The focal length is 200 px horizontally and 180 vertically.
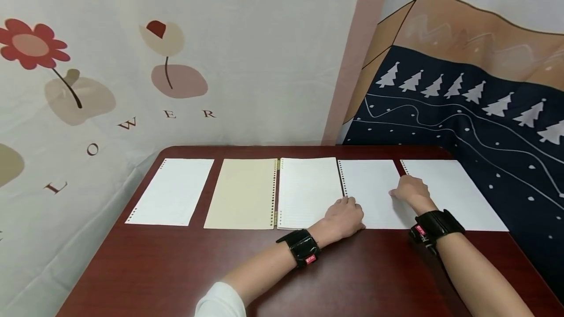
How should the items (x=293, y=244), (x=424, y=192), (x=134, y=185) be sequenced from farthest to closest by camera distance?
(x=134, y=185), (x=424, y=192), (x=293, y=244)

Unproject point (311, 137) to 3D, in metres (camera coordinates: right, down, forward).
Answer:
(0.099, -0.078, 0.697)

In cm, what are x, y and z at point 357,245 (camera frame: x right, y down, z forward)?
(18.4, 23.5, 49.5)

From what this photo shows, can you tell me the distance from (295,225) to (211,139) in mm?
442

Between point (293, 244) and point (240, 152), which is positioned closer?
point (293, 244)

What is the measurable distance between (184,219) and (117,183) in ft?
0.83

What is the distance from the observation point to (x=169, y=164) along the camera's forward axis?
69.5 centimetres

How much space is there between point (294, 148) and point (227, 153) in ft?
0.78

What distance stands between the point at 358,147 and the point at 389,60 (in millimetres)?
324

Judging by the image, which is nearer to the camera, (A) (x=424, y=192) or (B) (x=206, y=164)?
(A) (x=424, y=192)

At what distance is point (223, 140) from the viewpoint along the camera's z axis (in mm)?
737

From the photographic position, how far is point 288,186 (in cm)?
60.5

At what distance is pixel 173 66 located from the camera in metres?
0.51

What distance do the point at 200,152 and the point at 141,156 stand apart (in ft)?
0.61

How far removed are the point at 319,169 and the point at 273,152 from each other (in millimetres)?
179

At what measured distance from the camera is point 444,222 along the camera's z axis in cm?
38.5

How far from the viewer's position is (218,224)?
0.53 metres

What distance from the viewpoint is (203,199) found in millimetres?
594

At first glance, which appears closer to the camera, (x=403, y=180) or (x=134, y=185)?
(x=403, y=180)

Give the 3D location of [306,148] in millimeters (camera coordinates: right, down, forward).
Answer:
(87, -35, 738)

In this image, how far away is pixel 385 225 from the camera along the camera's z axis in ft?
1.70

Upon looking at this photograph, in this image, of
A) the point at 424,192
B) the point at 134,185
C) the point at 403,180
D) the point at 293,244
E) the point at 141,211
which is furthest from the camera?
the point at 134,185

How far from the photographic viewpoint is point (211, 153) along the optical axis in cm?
72.4
